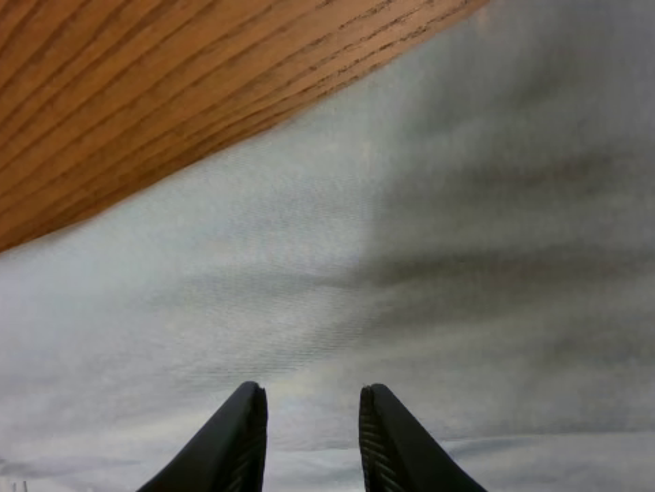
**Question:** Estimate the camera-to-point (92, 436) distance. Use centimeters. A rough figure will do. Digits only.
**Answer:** 25

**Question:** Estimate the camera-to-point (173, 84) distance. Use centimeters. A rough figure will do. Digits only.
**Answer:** 16

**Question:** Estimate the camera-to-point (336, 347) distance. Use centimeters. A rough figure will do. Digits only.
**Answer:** 18

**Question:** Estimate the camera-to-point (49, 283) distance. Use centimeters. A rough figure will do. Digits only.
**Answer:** 21

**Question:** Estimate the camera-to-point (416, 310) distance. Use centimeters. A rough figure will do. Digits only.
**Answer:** 17

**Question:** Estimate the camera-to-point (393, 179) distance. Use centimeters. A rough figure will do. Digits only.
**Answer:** 15

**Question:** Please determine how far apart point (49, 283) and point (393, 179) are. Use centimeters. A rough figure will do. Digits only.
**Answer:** 18

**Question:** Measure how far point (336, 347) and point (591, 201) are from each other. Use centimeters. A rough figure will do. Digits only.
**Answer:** 11

